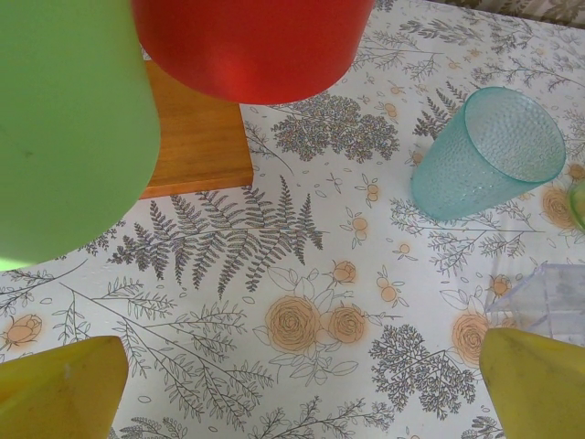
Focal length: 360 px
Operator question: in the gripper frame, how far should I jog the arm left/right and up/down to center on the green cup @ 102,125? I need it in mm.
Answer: Left 47 mm / up 55 mm
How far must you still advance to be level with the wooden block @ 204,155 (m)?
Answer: 0.200 m
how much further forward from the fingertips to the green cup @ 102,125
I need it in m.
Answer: 0.015 m
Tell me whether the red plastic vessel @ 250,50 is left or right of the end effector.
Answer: Left
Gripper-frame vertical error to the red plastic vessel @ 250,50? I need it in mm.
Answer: Up 71 mm
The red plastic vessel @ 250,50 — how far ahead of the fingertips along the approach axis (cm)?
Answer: 3.9 cm
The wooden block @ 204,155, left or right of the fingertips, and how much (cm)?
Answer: Left 7.3 cm
